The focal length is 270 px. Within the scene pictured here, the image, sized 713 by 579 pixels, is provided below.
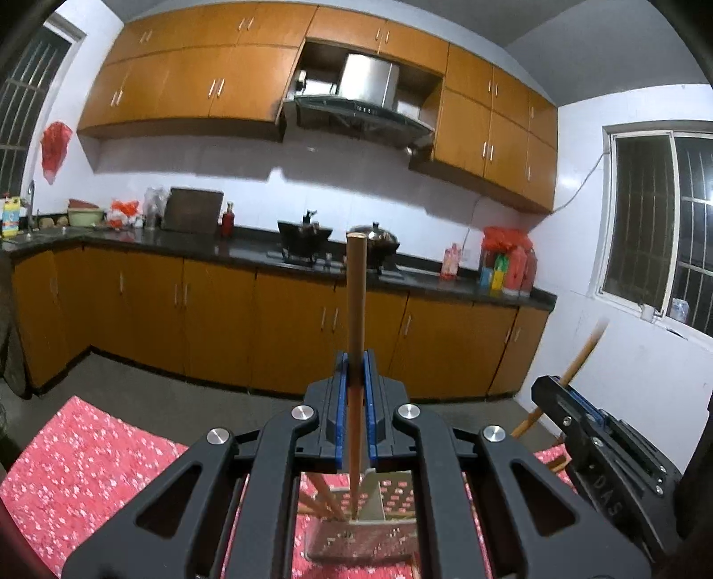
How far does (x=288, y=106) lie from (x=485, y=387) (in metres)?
2.148

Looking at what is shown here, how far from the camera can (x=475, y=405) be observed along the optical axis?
1659 millimetres

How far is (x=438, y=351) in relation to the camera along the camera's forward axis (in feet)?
4.901

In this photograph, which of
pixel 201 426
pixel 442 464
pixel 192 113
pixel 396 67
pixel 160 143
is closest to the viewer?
pixel 442 464

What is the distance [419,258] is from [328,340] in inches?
37.49

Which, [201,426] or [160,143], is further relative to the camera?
[160,143]

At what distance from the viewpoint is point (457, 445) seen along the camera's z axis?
66 mm

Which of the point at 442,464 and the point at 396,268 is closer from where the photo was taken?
the point at 442,464

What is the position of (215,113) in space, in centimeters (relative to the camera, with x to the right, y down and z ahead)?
(-77.3, -96.5, 113.7)

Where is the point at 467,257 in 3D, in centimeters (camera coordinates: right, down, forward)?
(86.9, -25.0, 200.5)

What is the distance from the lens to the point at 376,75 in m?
1.290

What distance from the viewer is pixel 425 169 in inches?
65.85

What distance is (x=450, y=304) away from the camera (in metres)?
1.436

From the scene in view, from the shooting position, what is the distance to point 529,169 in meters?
1.549

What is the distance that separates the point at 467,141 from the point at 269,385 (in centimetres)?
184.5

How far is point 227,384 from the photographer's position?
1.317 meters

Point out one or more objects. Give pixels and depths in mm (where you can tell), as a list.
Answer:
- red flowered cloth [89, 458]
- dark counter [249, 249]
- perforated metal utensil holder [387, 494]: 221 mm
- wooden chopstick [357, 294]
- window [659, 223]

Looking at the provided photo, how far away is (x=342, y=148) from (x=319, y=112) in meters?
0.395
